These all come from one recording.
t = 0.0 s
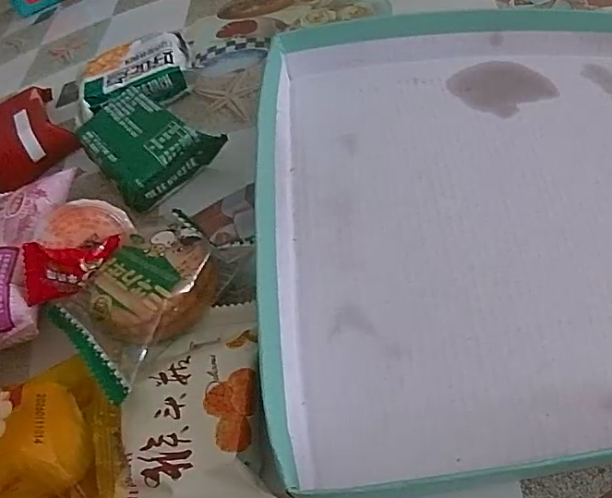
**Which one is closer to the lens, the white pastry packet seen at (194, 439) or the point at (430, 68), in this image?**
the white pastry packet seen at (194, 439)

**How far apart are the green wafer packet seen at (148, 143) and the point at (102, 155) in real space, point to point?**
about 1.0 inches

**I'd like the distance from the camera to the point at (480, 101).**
about 10.9 inches

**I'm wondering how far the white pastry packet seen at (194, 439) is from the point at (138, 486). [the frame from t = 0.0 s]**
about 1.1 inches

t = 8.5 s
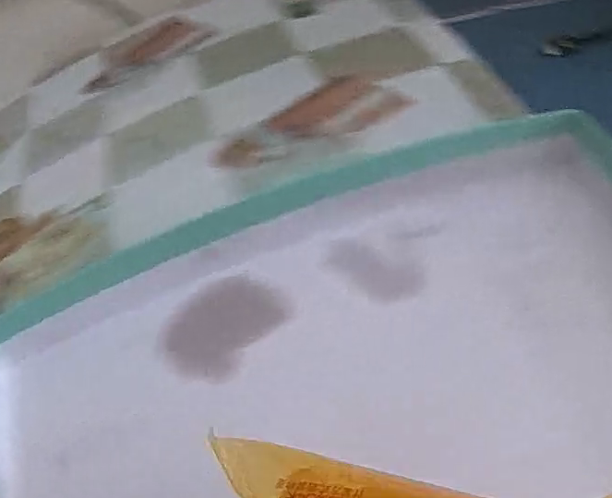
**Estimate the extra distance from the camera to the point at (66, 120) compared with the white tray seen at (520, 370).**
about 7.7 inches

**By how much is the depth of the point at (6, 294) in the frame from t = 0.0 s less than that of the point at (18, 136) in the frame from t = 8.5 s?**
6.8 inches

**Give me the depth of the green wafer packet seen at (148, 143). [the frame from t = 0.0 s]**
about 10.6 inches

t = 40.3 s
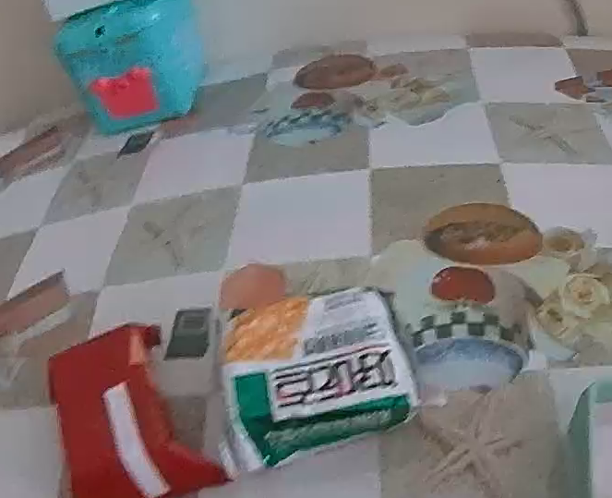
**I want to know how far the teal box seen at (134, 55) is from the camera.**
about 13.0 inches

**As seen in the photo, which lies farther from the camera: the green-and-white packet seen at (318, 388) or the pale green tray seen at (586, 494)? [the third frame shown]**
the green-and-white packet

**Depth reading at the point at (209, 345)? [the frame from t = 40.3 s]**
about 9.3 inches

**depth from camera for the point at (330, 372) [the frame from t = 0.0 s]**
about 8.1 inches

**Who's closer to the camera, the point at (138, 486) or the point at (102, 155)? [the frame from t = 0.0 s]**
the point at (138, 486)

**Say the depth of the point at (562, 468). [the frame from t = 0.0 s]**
about 6.5 inches

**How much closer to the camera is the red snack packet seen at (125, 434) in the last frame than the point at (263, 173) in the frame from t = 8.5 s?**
4.1 inches

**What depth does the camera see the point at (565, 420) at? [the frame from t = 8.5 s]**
about 6.9 inches

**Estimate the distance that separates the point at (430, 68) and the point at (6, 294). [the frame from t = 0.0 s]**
about 9.3 inches

